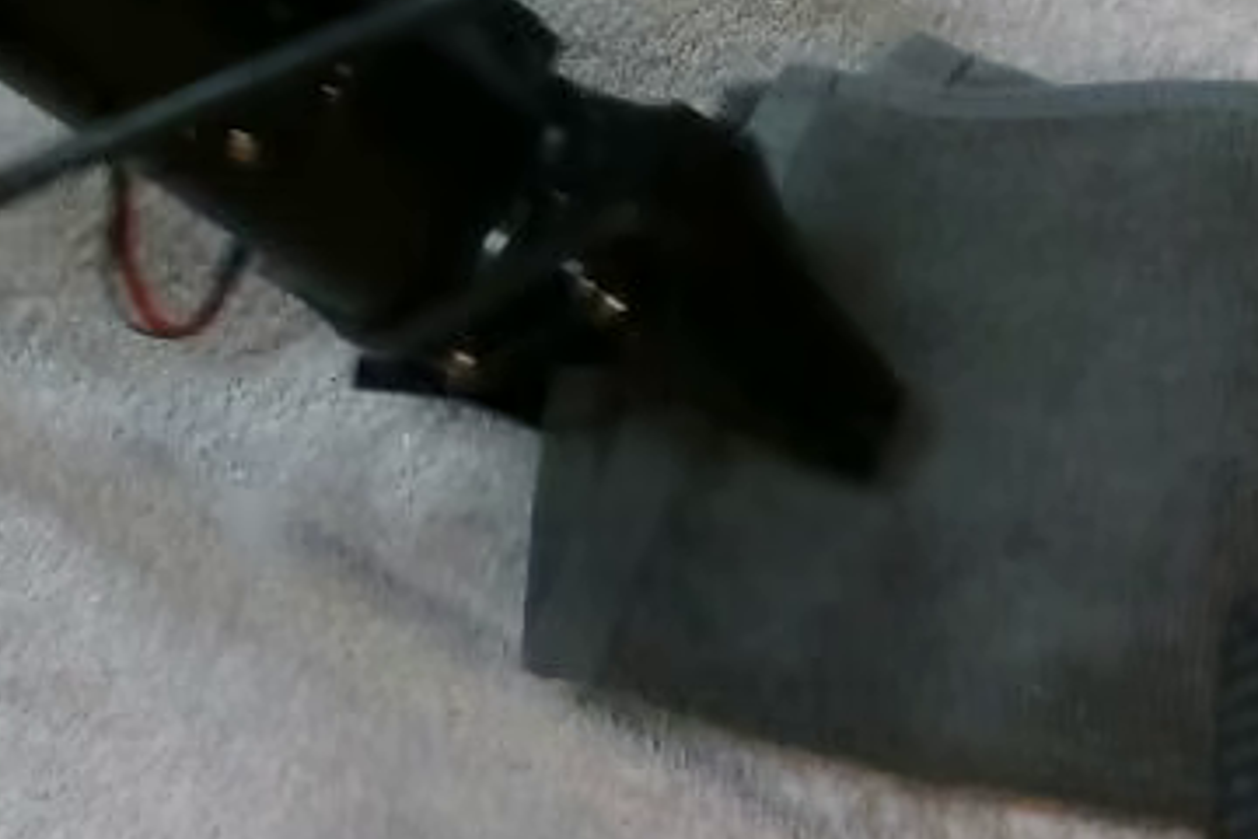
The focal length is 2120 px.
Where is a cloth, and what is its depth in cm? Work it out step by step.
Pixel: (1102, 274)
Opposite edges: (877, 764), (1007, 70)
Span in the image = √((1007 - 877)² + (764 - 70)²) = 706 px
Physical span ≈ 15.0 cm
Distance = focal length × physical span / span in the image = 2120 × 15.0 / 706 = 45.0 cm
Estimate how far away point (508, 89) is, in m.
0.347
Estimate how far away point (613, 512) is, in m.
0.432
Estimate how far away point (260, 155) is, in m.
0.335
